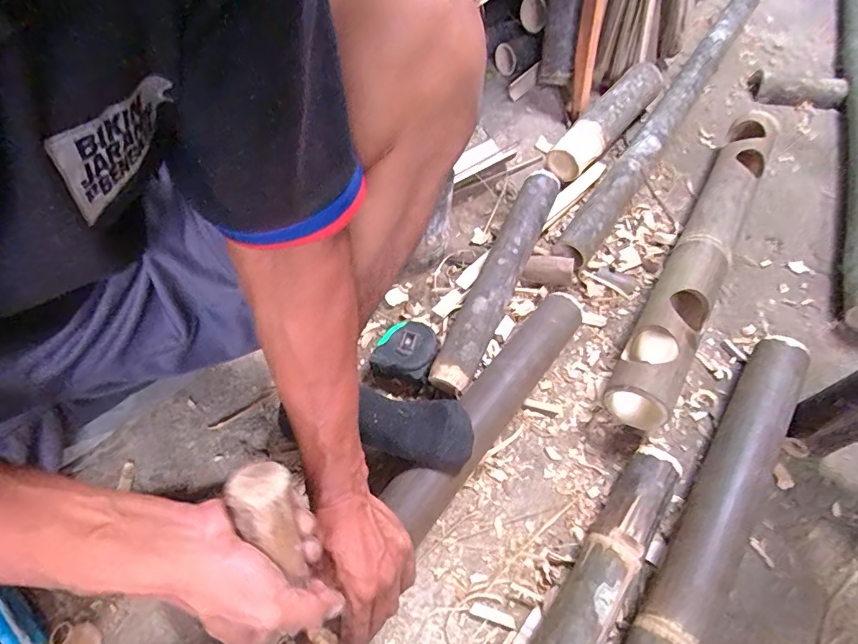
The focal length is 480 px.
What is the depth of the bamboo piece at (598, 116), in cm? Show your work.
Endpoints: (656, 67), (553, 174)
Physical size ~ 27.3 cm
Size in pixels = sqrt((656 - 553)**2 + (174 - 67)**2) = 149 px
Distance = focal length * physical size / size in pixels = 480 * 27.3 / 149 = 87.9 cm
